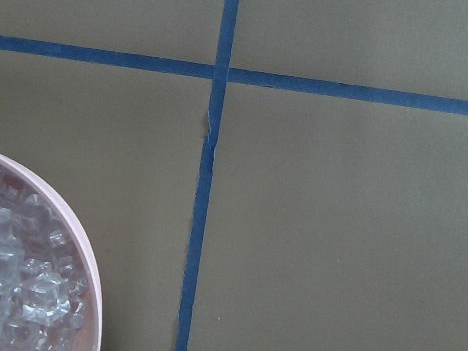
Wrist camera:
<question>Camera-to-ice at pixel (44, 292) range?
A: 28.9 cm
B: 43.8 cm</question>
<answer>A</answer>
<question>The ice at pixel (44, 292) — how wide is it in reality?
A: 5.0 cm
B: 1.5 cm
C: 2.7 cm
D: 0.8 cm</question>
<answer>C</answer>
